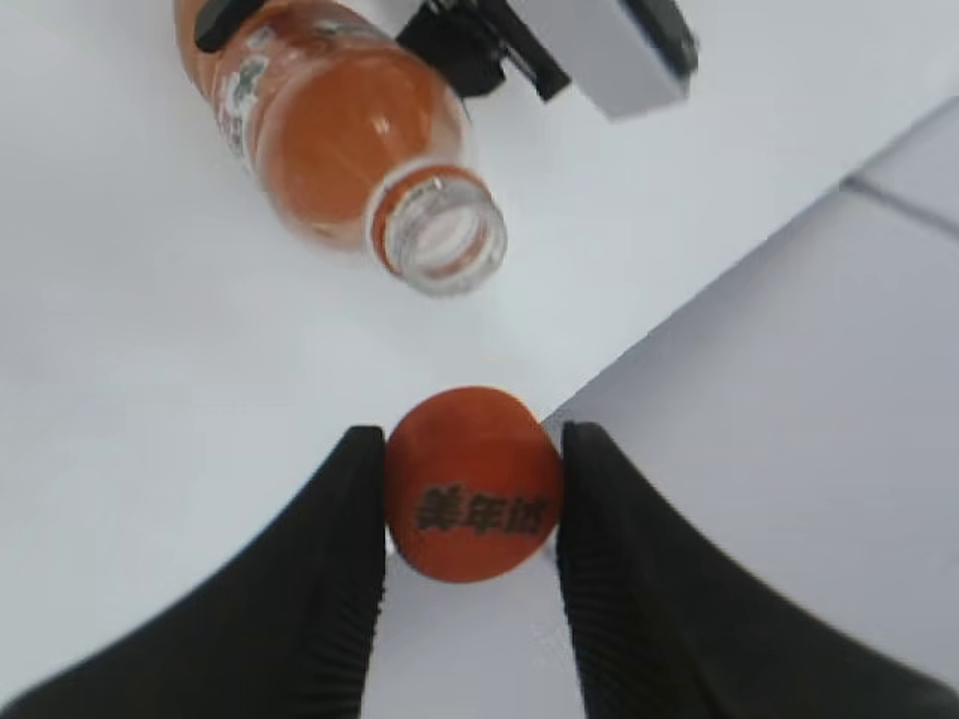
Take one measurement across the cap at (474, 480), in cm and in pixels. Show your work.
True size ~ 3.1 cm
Opposite edges: (474, 387), (474, 581)
Size in pixels = 581 - 387 = 194 px
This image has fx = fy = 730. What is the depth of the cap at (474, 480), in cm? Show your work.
Depth = focal length * true size / size in pixels = 730 * 3.1 / 194 = 11.7 cm
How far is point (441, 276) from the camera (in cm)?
16.3
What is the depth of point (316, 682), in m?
0.07
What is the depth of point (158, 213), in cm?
35.9
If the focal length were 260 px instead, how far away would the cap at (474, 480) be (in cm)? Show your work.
Depth = focal length * true size / size in pixels = 260 * 3.1 / 194 = 4.2 cm
